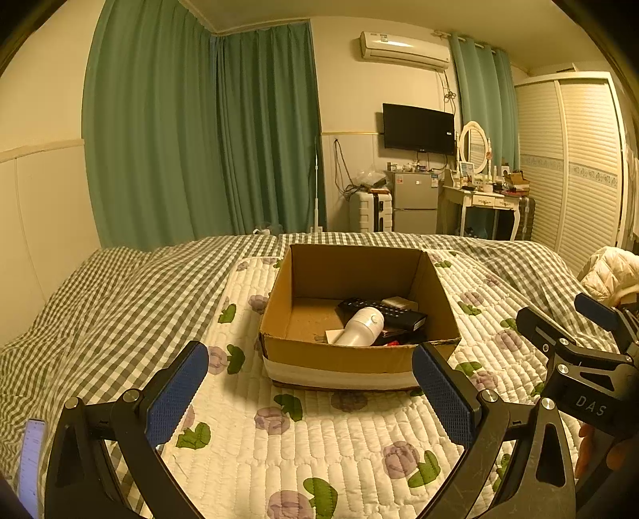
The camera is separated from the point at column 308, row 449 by 21.4 cm.
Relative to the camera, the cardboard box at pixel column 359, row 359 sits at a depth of 23.9 cm.
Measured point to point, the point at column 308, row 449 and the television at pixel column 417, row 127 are 242.8 cm apart.
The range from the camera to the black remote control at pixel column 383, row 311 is 34.2 cm.
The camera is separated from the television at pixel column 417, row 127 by 181.6 cm.
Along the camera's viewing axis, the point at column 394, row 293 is 41.9 cm out.
